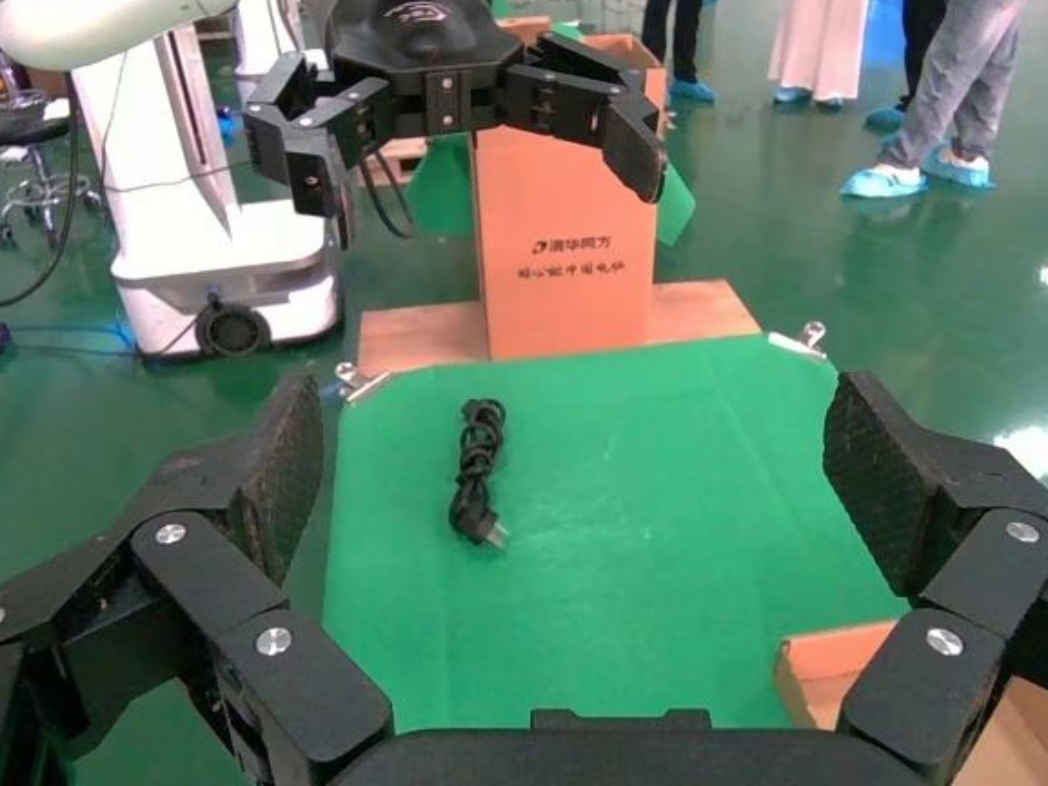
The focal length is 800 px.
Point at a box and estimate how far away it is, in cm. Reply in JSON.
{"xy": [563, 224], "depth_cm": 120.1}
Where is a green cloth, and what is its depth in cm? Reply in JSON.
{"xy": [685, 554], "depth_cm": 72.9}
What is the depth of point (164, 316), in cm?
144.9
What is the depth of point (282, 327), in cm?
151.9
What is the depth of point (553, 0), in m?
3.63
